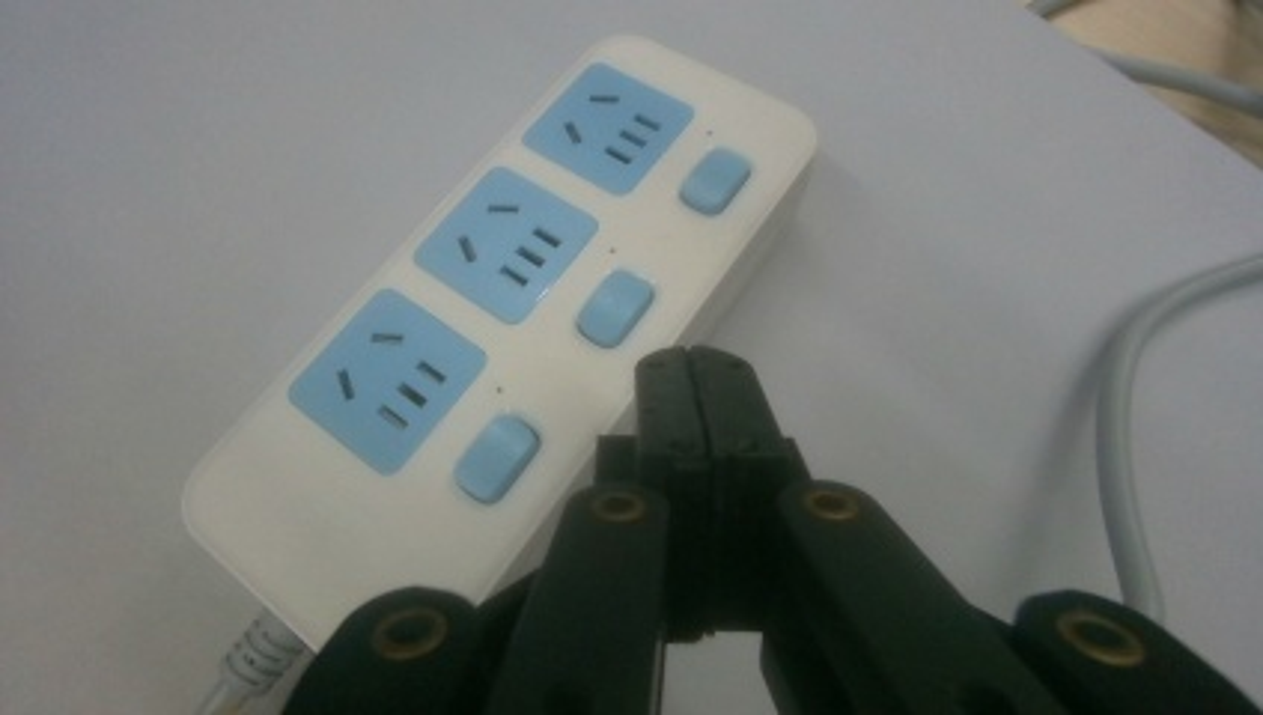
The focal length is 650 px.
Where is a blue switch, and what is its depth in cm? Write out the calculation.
Pixel: (492, 463)
Edge pixels: (471, 492), (523, 423)
Size in the image = √((523 - 471)² + (492 - 423)²) = 86 px
Physical size ≈ 1.7 cm
Distance = focal length × physical size / size in the image = 650 × 1.7 / 86 = 12.8 cm
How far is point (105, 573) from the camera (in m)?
0.158
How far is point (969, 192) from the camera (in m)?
0.202
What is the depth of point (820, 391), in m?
0.180
